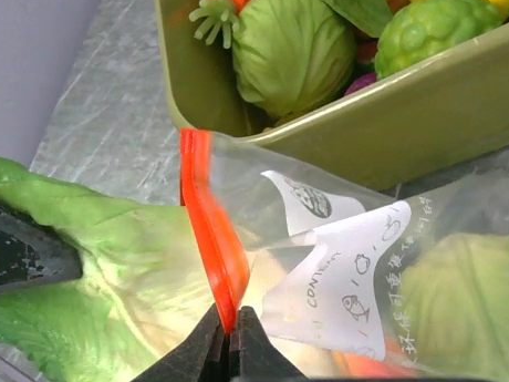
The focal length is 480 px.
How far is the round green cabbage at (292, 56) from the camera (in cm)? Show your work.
True size ≈ 9.5 cm
Endpoints: (232, 56), (354, 56)
Apparent size = 354 - 232 = 122 px
Distance = focal length · true size / apparent size = 480 · 9.5 / 122 = 37.4 cm
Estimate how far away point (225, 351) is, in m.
0.115
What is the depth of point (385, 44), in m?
0.282
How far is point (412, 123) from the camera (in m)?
0.285
